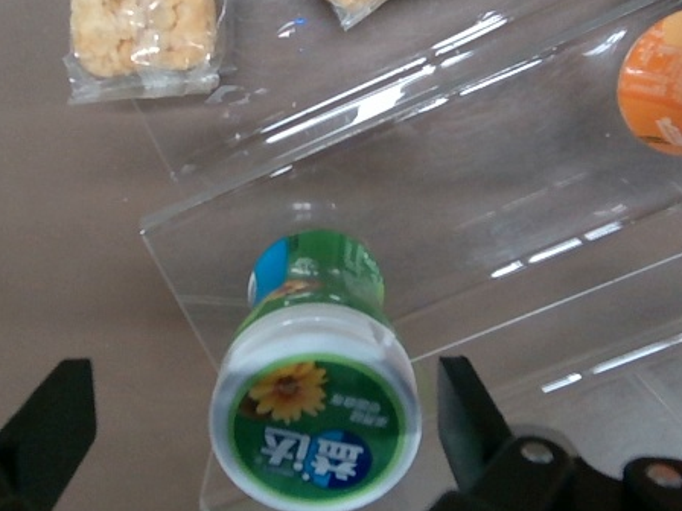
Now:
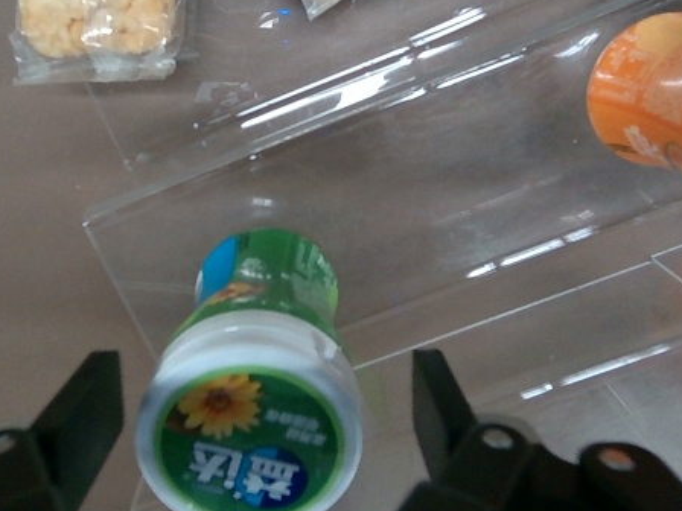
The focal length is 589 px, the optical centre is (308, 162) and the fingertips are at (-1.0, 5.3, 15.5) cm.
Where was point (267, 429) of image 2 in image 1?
[332, 413]
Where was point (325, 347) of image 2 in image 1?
[382, 335]
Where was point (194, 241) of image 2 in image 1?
[244, 245]
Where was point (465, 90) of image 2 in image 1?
[498, 90]
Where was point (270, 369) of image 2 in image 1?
[334, 356]
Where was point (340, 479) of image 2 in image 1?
[401, 460]
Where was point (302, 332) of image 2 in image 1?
[359, 322]
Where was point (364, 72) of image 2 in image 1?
[397, 78]
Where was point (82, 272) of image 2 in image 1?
[136, 280]
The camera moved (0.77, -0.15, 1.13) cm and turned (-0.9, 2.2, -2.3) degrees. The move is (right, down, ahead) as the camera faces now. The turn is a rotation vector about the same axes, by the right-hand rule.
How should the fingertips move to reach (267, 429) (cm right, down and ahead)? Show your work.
Same point in image 1: (332, 413)
Lens distortion: small
With the camera's turn undone = (332, 413) rotated by (0.9, -2.2, 2.3) degrees = (299, 402)
Parallax in x = 299 - 267 = 32 px
Pixels from centre = 299 - 308 = -9 px
Depth = (focal length · move right - pixels from centre · move ahead) / parallax = (589 · 0.77 - (-9) · 1.13) / 32 = (453.53 - (-10.17)) / 32 = 463.7 / 32 = 14.5 cm
Right of the camera = (x - centre x) · depth / focal length = (267 - 308) · 14.5 / 589 = -1.0 cm
Down from the camera = (y - centre y) · depth / focal length = (429 - 162) · 14.5 / 589 = 6.6 cm
From the fingertips = (right, down, depth) - fingertips = (-1.0, 6.6, 14.5) - (-1.0, 5.3, 15.5) = (0.0, 1.3, -1.0) cm
Between the fingers? maybe
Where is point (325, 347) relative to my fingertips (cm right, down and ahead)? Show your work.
Same point in image 1: (382, 335)
Lens distortion: small
With the camera's turn undone = (382, 335) rotated by (0.9, -2.2, 2.3) degrees = (352, 327)
Parallax in x = 352 - 325 = 27 px
Pixels from centre = 352 - 308 = 44 px
Depth = (focal length · move right - pixels from centre · move ahead) / parallax = (589 · 0.77 - 44 · 1.13) / 27 = (453.53 - 49.72) / 27 = 403.81 / 27 = 15.0 cm
Right of the camera = (x - centre x) · depth / focal length = (325 - 308) · 15.0 / 589 = 0.4 cm
Down from the camera = (y - centre y) · depth / focal length = (347 - 162) · 15.0 / 589 = 4.7 cm
From the fingertips = (right, down, depth) - fingertips = (0.4, 4.7, 15.0) - (-1.0, 5.3, 15.5) = (1.4, -0.6, -0.5) cm
Between the fingers? yes
